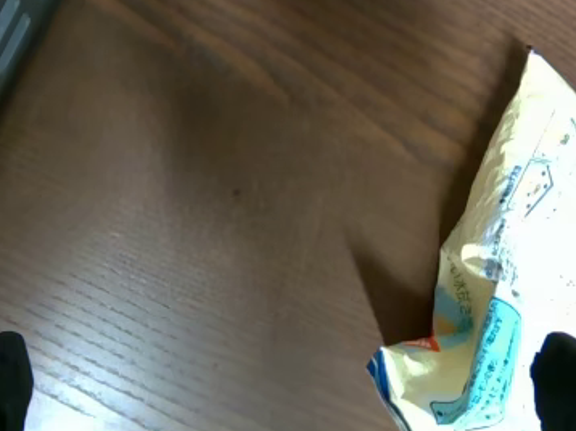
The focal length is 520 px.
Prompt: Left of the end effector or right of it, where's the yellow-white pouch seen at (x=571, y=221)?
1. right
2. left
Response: 1

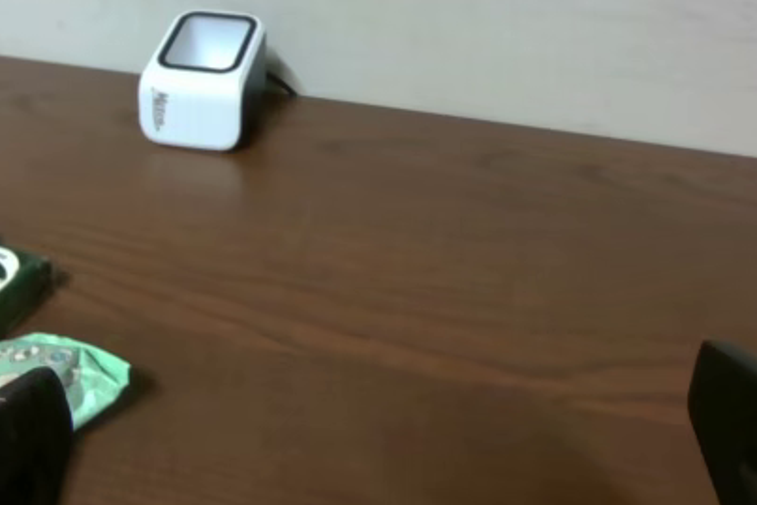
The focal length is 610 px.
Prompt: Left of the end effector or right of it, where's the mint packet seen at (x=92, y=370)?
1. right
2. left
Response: 2

